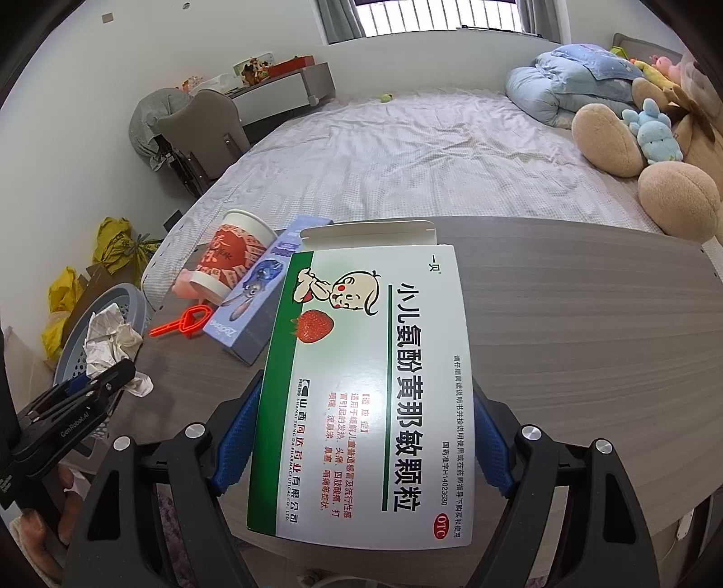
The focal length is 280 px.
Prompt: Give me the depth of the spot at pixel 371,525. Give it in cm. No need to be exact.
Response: The camera is separated from the spot at pixel 371,525 by 7 cm.

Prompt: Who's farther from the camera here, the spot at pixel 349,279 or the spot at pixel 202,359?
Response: Of the spot at pixel 349,279 and the spot at pixel 202,359, the one farther from the camera is the spot at pixel 202,359.

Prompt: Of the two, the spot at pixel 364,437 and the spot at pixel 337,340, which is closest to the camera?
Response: Of the spot at pixel 364,437 and the spot at pixel 337,340, nearest the camera position is the spot at pixel 364,437.

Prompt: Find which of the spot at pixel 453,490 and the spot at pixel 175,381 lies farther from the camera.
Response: Seen from the camera, of the spot at pixel 453,490 and the spot at pixel 175,381 the further one is the spot at pixel 175,381.

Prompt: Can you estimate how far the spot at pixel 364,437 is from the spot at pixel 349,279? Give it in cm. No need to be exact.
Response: The spot at pixel 349,279 and the spot at pixel 364,437 are 7 cm apart.

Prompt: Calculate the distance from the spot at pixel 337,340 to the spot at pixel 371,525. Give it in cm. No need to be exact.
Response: The straight-line distance between the spot at pixel 337,340 and the spot at pixel 371,525 is 7 cm.

